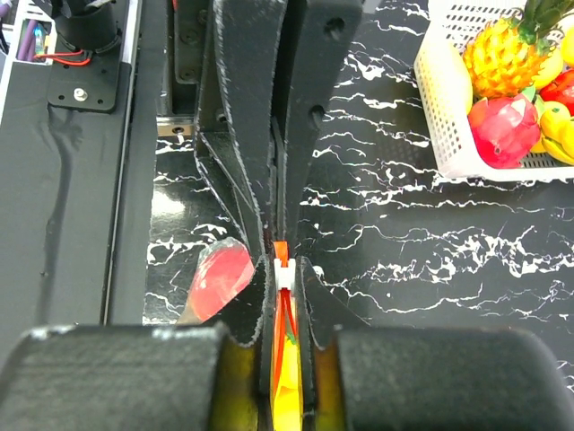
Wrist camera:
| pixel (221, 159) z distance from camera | 165 millimetres. |
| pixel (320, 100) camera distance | 136 millimetres. |
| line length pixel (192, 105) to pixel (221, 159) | 34 millimetres. |
